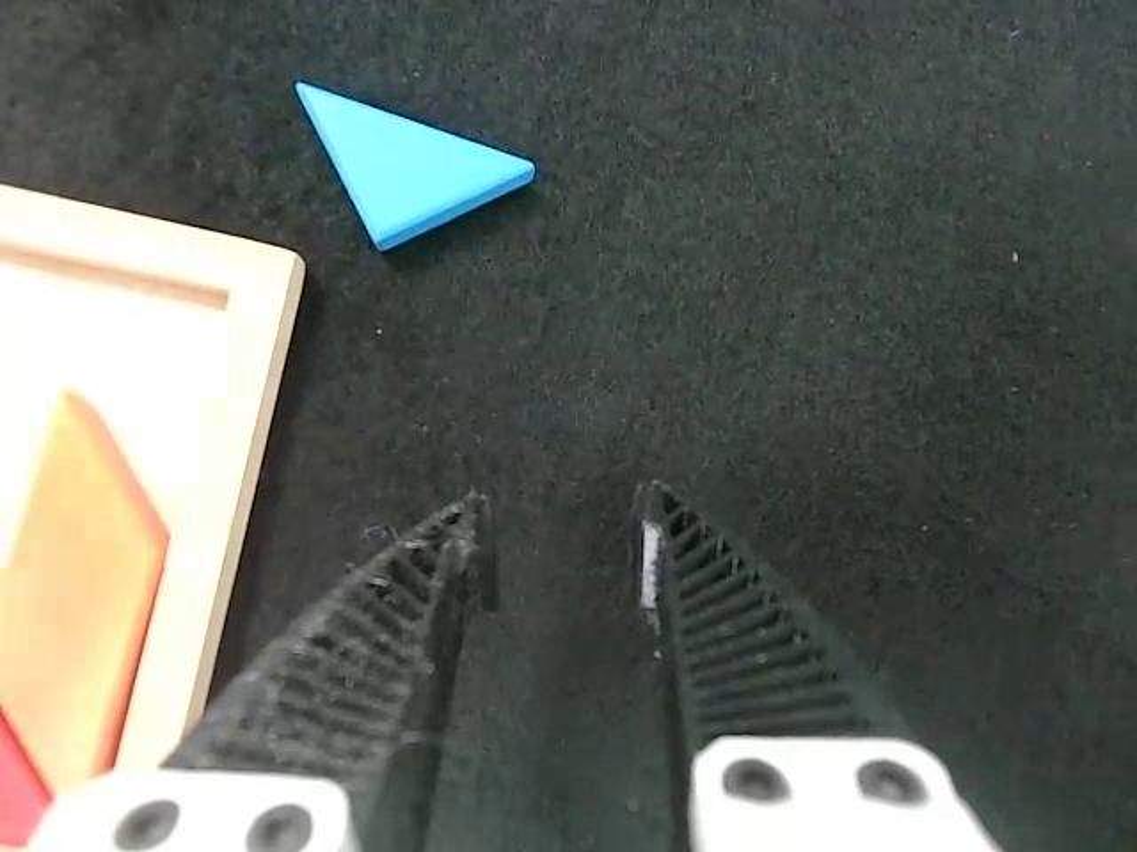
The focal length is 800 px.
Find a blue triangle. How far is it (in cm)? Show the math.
Location: (411, 164)
Edges: (375, 245), (417, 123)
Apparent size = √((417 - 375)² + (245 - 123)²) = 129 px
Real size ≈ 2.5 cm
Distance from the camera = focal length × real size / apparent size = 800 × 2.5 / 129 = 15.5 cm
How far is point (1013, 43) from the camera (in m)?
0.178
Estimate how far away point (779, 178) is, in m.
0.169
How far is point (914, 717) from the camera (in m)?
0.160
